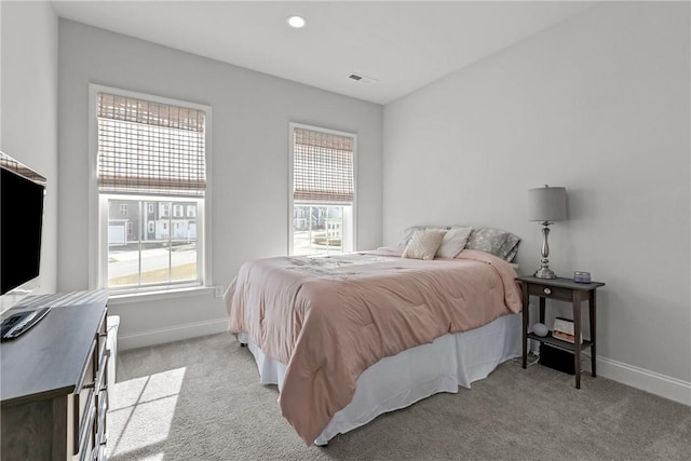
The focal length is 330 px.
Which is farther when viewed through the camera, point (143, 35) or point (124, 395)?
point (143, 35)

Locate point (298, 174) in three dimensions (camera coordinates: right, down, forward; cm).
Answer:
(-57, -69, 410)

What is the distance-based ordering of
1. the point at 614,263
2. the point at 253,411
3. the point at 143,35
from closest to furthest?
the point at 253,411 → the point at 614,263 → the point at 143,35

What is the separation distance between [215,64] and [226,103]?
1.31 ft

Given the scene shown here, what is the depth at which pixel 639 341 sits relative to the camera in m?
2.40

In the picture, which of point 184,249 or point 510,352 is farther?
point 184,249

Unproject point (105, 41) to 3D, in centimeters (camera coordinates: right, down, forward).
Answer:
(-214, -168, 298)

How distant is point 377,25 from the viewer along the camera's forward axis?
2893mm

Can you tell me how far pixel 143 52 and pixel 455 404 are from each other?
3.94 metres

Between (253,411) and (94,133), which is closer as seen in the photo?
(253,411)

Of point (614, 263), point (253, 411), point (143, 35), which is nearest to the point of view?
point (253, 411)

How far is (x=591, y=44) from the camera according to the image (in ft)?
8.64

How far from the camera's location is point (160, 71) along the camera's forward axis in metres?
3.23

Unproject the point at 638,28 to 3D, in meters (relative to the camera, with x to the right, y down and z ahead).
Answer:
(2.09, -1.44, 2.38)

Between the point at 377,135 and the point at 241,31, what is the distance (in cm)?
229

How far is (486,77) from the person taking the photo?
3424 mm

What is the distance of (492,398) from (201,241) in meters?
2.96

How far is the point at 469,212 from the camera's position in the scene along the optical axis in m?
3.60

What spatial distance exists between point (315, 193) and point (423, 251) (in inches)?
64.8

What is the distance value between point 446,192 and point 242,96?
2.52 metres

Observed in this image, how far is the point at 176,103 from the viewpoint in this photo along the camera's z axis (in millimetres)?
3281

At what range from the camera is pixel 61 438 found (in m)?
0.77

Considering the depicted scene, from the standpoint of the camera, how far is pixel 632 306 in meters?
2.43
